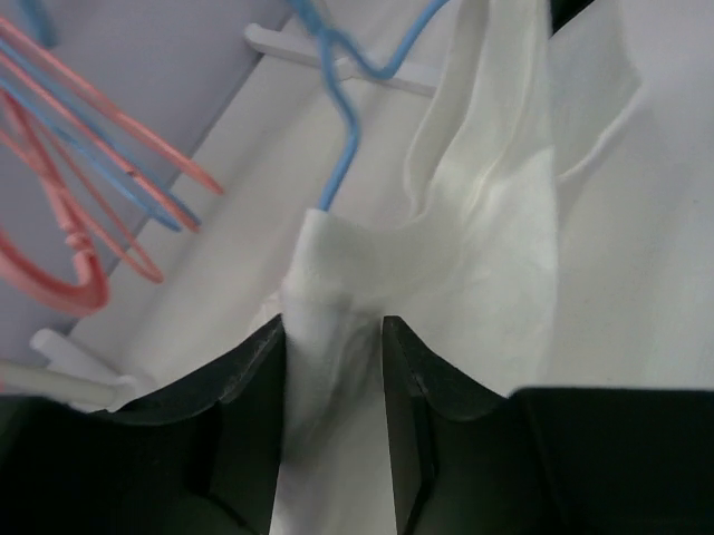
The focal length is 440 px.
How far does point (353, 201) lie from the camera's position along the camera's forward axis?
527mm

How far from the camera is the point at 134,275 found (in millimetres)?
593

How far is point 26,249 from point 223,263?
24.4 cm

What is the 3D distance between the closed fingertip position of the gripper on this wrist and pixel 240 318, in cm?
38.8

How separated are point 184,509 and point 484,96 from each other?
197 millimetres

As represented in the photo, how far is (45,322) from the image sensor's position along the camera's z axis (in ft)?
1.92

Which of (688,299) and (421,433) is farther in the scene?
(688,299)

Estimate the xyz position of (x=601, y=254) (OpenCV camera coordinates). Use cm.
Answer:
(23.9, -1.9, 41.5)

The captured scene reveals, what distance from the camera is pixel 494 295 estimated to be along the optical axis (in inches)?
8.11

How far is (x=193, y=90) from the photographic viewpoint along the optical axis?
0.64 m

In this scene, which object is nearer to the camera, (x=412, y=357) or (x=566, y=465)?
(x=566, y=465)

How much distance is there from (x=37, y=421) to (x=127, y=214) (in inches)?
26.64

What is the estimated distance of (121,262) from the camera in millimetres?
612

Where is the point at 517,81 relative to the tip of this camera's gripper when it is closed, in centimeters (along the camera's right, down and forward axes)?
(8.0, -10.4, 4.6)

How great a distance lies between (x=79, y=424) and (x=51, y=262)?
2.114 feet

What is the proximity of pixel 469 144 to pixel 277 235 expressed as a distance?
1.212 ft

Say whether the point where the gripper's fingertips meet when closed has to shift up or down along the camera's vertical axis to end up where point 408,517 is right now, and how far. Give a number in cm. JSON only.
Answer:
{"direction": "down", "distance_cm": 3.0}

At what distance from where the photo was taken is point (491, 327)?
0.20 meters

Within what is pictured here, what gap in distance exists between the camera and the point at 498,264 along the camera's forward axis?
0.682ft

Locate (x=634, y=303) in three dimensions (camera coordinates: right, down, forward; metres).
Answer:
(0.255, 0.026, 0.391)

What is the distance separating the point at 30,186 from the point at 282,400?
0.54m

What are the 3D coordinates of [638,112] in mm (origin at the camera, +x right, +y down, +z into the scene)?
(303, -173, 457)

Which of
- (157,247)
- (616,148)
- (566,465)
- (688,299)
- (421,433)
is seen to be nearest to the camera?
(566,465)

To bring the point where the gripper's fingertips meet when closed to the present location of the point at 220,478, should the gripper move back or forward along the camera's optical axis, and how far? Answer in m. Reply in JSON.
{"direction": "back", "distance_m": 0.080}

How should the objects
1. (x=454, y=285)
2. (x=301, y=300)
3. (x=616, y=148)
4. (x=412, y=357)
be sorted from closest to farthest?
(x=412, y=357) → (x=301, y=300) → (x=454, y=285) → (x=616, y=148)

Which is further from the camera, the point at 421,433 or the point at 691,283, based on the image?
the point at 691,283

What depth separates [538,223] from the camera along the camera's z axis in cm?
20.5
